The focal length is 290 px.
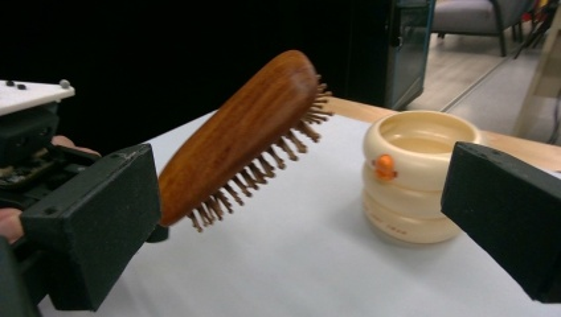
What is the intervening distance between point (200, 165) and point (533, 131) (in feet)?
6.036

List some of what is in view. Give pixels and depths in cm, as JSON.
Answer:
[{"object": "hairbrush", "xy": [245, 132], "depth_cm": 14.9}, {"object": "cream cup", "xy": [409, 175], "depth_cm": 22.8}]

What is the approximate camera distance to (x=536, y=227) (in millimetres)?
65

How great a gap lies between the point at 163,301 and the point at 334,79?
1.365 metres

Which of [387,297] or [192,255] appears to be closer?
[387,297]

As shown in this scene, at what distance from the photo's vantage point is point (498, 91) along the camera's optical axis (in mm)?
2093

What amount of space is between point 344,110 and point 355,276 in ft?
1.218

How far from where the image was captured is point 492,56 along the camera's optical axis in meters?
2.761

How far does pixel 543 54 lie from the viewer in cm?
118.6

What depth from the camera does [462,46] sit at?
3.136 meters

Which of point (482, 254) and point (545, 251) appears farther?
point (482, 254)

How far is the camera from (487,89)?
2.164 metres

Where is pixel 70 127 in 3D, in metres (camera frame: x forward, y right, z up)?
(1.040, -0.763, 0.112)

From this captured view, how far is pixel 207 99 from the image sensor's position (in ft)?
4.347

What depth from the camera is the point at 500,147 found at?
0.411 metres

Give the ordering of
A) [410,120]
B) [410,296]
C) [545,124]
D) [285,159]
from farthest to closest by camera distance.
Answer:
1. [545,124]
2. [285,159]
3. [410,120]
4. [410,296]

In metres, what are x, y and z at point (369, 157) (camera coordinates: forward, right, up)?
(0.256, 0.080, 0.000)

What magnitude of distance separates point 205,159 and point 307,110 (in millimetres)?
61
